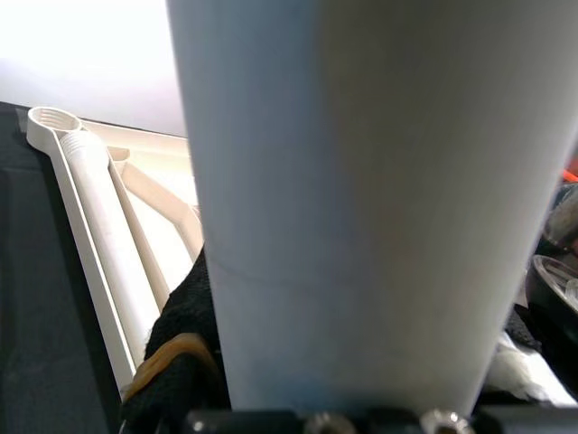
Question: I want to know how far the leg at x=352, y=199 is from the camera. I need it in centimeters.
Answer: Close to 4.8 cm.

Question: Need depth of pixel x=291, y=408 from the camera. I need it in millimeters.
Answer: It's 67 mm away.

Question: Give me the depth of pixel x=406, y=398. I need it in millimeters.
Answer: Approximately 64 mm.

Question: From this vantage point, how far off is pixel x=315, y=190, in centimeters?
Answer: Its depth is about 4.8 cm.

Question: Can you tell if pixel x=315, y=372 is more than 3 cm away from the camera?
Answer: Yes.

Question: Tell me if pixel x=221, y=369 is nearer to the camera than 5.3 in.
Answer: Yes.

